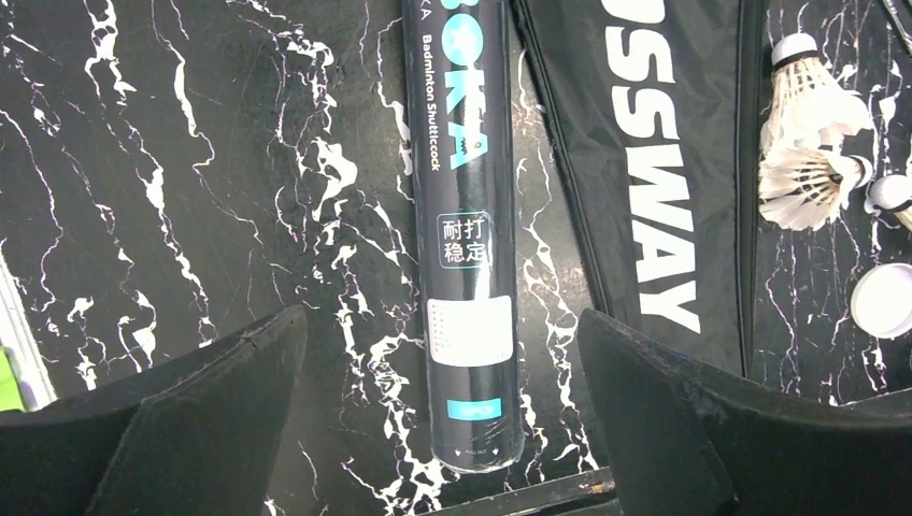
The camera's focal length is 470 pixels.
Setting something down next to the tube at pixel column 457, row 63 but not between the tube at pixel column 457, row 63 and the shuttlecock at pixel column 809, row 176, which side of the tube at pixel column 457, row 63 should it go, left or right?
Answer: Left.
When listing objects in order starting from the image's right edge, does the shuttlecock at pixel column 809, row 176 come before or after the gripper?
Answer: Before.
